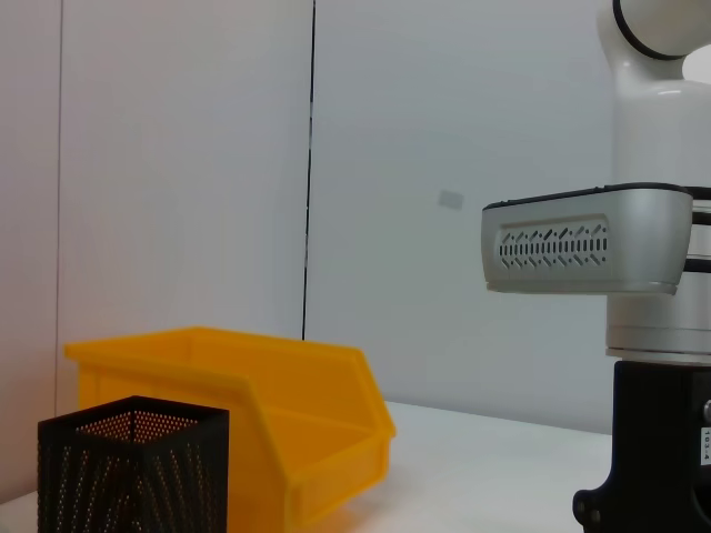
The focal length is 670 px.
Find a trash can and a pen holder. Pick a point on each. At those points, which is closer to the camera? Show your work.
Trash can: pixel (299, 411), depth ≈ 55.6 cm
Pen holder: pixel (133, 465), depth ≈ 32.2 cm
Comparison: 32.2 < 55.6
Closer: pen holder
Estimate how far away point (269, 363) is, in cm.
57.1
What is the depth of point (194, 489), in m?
0.354
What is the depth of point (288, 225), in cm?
87.9
